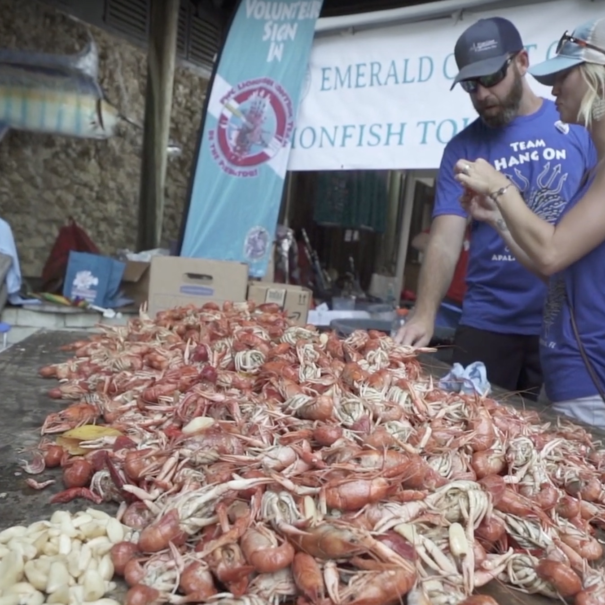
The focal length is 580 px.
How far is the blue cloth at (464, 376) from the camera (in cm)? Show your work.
Endpoints: (439, 381), (490, 388)
True size ≈ 21.1 cm
Size in pixels = √((490 − 439)² + (388 − 381)²) = 51 px
Depth = focal length × true size ÷ size in pixels = 580 × 21.1 ÷ 51 = 240.0 cm
